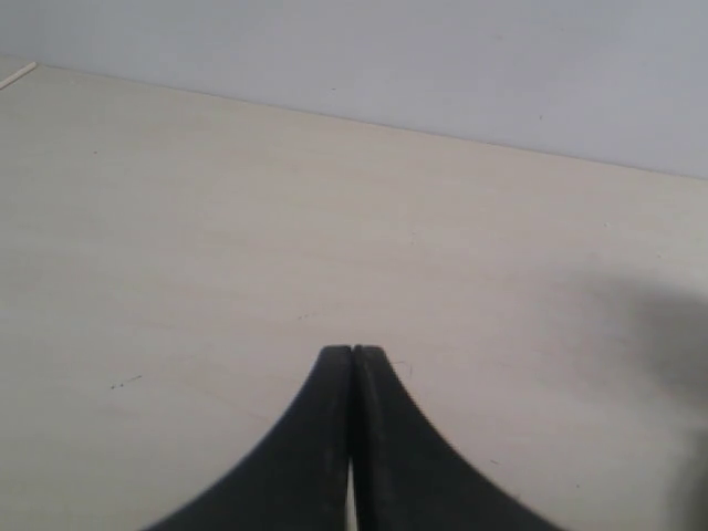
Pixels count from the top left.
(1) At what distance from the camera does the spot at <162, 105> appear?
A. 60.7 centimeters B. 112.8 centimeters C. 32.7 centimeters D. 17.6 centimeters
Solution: A. 60.7 centimeters
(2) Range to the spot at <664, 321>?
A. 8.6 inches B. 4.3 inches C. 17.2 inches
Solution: C. 17.2 inches
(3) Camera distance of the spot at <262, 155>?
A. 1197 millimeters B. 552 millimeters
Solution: B. 552 millimeters
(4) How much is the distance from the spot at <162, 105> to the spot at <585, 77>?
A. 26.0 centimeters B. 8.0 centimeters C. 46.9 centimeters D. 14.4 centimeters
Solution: C. 46.9 centimeters
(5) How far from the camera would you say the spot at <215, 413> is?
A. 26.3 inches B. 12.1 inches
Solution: B. 12.1 inches
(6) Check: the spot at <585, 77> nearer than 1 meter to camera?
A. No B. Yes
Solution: B. Yes
